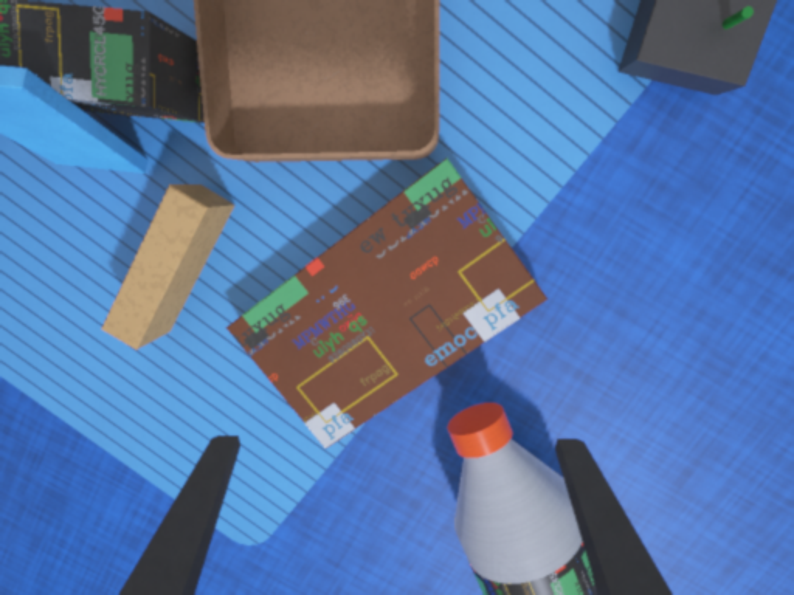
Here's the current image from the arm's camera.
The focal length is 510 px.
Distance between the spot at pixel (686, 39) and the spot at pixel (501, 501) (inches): 8.8
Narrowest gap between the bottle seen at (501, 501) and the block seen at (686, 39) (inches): 6.8
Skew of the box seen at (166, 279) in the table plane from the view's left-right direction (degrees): 59
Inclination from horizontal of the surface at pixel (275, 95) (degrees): 0
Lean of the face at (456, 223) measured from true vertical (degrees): 90
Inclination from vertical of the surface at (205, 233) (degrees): 0
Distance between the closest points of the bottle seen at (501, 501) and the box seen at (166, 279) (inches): 6.2
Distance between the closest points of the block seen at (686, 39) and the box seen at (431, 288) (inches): 3.6
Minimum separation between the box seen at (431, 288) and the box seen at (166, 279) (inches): 1.2
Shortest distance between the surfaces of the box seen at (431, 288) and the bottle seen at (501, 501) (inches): 0.9
